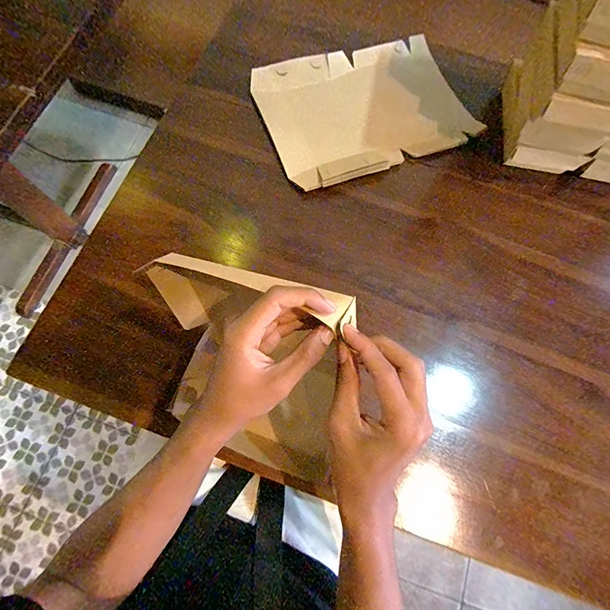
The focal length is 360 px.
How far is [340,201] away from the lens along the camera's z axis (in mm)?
540

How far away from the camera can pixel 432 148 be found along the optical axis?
0.576 metres

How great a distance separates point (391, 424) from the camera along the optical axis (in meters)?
0.260

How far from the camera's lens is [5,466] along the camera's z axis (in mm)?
1103

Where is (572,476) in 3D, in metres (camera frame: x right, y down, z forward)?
(0.319, 0.205, 0.433)

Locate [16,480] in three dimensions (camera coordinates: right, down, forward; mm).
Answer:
(-874, 531, 1095)

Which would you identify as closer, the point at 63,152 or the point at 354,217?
the point at 354,217

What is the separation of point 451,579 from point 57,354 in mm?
1182

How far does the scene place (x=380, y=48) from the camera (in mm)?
638

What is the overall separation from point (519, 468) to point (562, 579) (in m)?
0.114

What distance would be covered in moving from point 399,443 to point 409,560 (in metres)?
1.066

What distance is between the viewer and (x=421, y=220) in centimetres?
54.5

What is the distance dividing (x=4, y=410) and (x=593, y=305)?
1.533 m

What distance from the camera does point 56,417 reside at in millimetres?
1150

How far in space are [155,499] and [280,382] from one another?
152 millimetres

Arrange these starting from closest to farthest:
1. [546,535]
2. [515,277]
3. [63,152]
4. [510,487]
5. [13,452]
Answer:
1. [546,535]
2. [510,487]
3. [515,277]
4. [13,452]
5. [63,152]

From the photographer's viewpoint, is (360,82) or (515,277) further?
(360,82)

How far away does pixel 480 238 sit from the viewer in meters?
0.540

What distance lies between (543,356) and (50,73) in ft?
2.946

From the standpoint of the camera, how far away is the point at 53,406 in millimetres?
1163

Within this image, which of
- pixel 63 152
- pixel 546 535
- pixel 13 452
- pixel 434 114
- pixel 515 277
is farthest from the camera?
pixel 63 152

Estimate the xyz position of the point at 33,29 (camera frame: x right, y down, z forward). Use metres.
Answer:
(-0.420, -0.426, 0.560)

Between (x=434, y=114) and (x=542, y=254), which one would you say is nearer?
(x=542, y=254)
